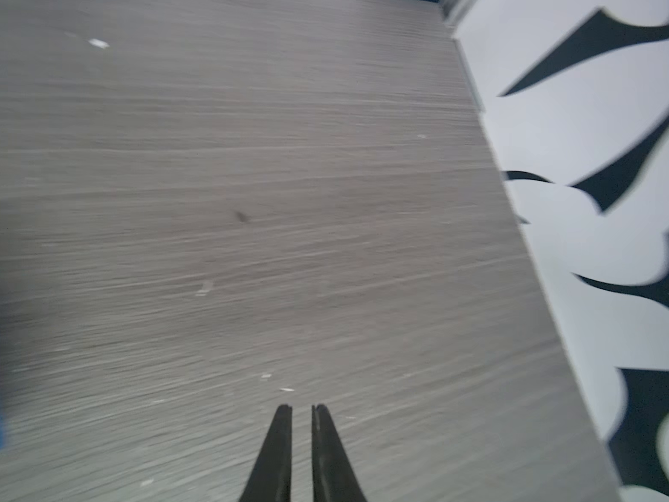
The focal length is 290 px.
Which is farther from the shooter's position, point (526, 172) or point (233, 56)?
point (526, 172)

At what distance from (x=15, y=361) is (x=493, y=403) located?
1.132 ft

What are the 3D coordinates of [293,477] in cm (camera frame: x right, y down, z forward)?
(-2.8, 13.9, 18.5)

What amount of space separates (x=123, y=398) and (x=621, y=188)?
0.48m

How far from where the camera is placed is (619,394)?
1.028ft

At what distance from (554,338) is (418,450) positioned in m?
0.18

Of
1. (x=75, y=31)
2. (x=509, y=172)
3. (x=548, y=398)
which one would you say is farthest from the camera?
(x=509, y=172)

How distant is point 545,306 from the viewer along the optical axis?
0.32 metres

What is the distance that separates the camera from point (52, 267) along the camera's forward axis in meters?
0.17

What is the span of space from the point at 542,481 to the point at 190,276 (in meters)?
0.32

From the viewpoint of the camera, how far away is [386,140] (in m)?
0.30

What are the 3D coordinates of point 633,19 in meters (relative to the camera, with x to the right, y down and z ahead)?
(0.287, -0.210, 0.311)

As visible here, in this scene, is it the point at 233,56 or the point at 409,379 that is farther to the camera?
the point at 233,56

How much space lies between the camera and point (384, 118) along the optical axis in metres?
0.31

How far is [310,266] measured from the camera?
0.760 feet

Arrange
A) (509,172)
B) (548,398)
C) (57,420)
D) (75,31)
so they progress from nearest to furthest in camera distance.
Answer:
(57,420) < (75,31) < (548,398) < (509,172)

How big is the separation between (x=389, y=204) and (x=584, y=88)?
0.878 ft

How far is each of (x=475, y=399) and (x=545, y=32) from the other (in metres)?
0.41

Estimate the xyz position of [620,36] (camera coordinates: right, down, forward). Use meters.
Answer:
(0.284, -0.202, 0.320)

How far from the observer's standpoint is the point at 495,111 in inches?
15.98

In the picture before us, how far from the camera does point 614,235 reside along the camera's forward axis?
0.34 m

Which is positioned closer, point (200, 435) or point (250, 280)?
point (200, 435)

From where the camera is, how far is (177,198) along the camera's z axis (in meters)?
0.21
